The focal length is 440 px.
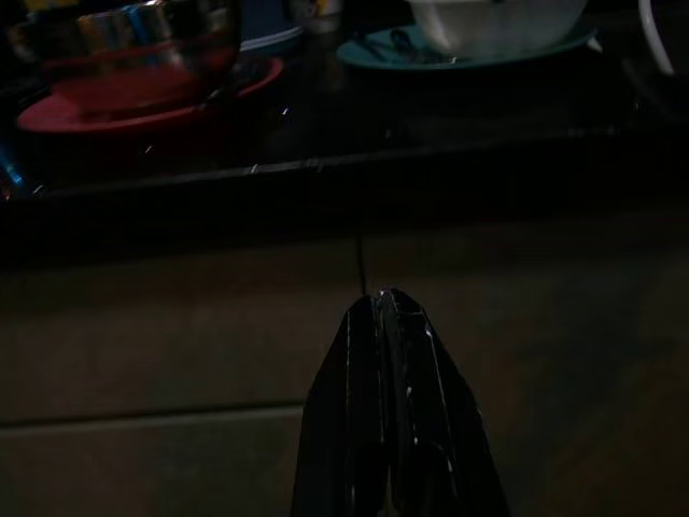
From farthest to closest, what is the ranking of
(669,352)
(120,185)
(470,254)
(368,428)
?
(669,352) > (470,254) > (120,185) > (368,428)

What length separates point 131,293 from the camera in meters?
0.32

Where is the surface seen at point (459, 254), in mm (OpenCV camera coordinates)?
(75, 2, 307)

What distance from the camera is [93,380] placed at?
1.240 feet

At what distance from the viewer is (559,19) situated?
333mm

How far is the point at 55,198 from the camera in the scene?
0.25 metres

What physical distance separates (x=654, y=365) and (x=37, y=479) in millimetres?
633

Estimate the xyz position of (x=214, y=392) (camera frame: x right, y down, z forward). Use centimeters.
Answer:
(-12.4, 12.7, 38.8)

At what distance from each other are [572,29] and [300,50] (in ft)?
1.05

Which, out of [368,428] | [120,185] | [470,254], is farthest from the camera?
[470,254]

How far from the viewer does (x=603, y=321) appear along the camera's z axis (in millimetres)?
346

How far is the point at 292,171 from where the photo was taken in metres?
0.25

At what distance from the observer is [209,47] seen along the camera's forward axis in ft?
1.07

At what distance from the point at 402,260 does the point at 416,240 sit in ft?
0.06

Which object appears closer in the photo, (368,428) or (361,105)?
(368,428)

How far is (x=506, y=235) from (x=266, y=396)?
25.1 cm

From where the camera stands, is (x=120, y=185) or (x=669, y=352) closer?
(x=120, y=185)

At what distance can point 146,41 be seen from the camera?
29.2 centimetres

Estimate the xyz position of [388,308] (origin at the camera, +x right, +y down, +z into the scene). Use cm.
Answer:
(0.7, 1.2, 9.0)

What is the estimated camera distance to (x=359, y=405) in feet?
0.23

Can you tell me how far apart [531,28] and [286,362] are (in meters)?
0.33

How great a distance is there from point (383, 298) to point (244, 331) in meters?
0.27

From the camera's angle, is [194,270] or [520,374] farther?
[520,374]
